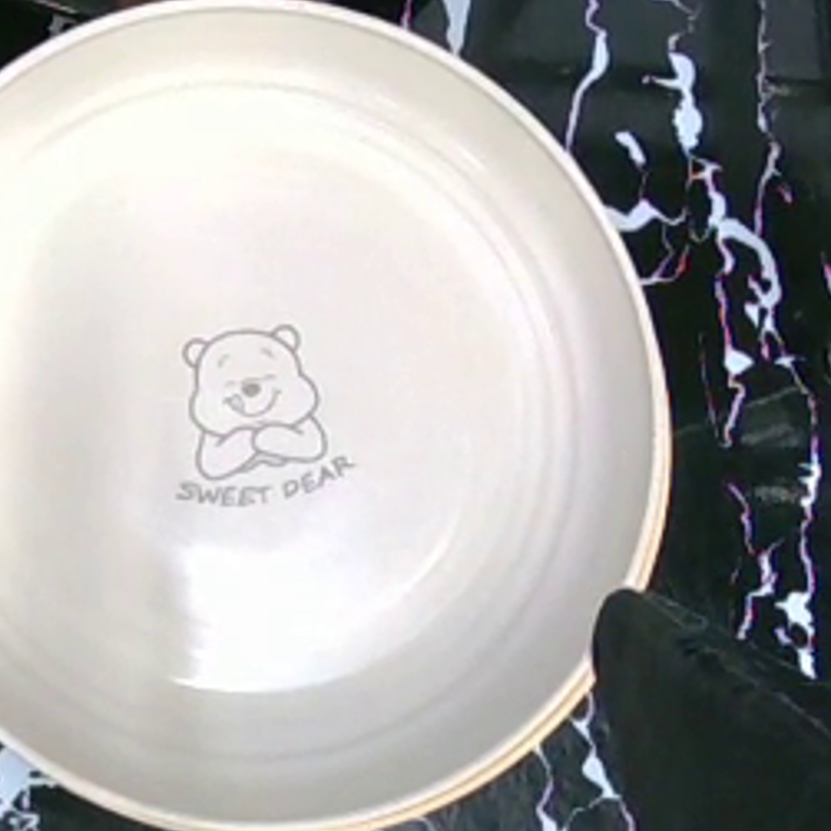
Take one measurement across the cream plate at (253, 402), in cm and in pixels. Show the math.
Physical span ≈ 19.8 cm
Edge pixels: (168, 3), (333, 828)
Span in pixels = √((333 − 168)² + (828 − 3)²) = 841 px
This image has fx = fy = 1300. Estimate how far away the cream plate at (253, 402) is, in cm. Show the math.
Distance from the camera = focal length × physical span ÷ span in pixels = 1300 × 19.8 ÷ 841 = 30.6 cm
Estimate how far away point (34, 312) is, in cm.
31.5
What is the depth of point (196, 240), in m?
0.33
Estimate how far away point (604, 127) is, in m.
0.37
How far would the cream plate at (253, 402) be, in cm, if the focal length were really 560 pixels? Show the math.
Distance from the camera = focal length × physical span ÷ span in pixels = 560 × 19.8 ÷ 841 = 13.2 cm
